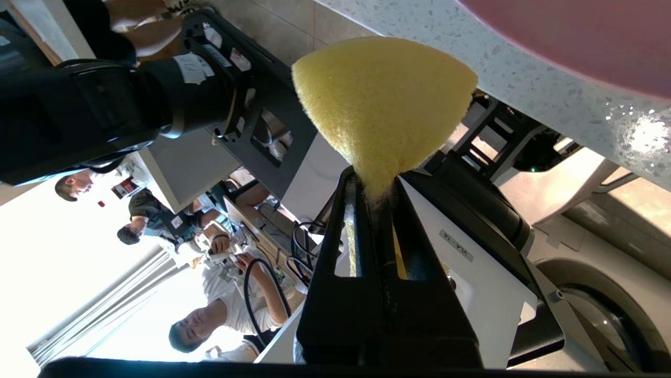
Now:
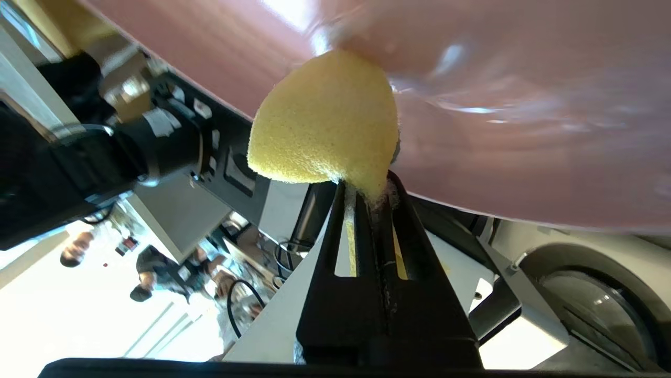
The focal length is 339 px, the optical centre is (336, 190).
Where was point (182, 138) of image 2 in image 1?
[213, 89]
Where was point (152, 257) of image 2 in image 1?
[147, 202]
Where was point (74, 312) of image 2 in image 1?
[62, 243]
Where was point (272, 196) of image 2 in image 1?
[303, 171]
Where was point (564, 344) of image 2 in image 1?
out of view
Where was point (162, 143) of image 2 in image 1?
[191, 92]
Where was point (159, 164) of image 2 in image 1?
[185, 116]
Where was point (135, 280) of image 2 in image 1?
[125, 219]
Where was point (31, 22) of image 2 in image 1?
out of view
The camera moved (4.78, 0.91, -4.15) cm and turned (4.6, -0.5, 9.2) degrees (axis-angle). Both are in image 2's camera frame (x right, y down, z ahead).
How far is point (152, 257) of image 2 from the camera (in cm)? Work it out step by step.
Match in image 1: (147, 202)
Lens distortion: small
With the camera's turn undone = (147, 202) rotated by (-4.6, 0.5, -9.2) degrees = (156, 259)
Shift in x = 156 - 152 = 4 px, too small to triangulate
Depth by eye: about 365.6 cm
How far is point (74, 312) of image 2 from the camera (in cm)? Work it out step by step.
Match in image 1: (62, 243)
Lens distortion: small
With the camera's turn undone = (62, 243) rotated by (-4.6, 0.5, -9.2) degrees = (75, 315)
Shift in y = 315 - 312 = 3 px, too small to triangulate
Depth by eye: about 318.4 cm
